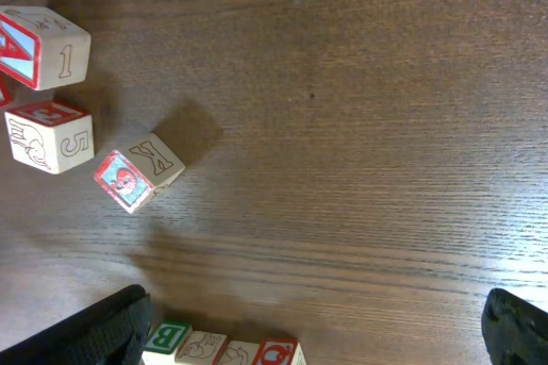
### how far away is the pale wooden block at <49, 128> from the camera in this shot
In inches, please.
Depth: 7.3 in.

### Left or right: which way must the jaws travel to line up with the pale wooden block at <49, 128>?
Going by the photo, left.

### Which vertical way does the arm shift, in its camera's picture, to aim straight at the pale wooden block at <49, 128>?
Up, as the camera sees it.

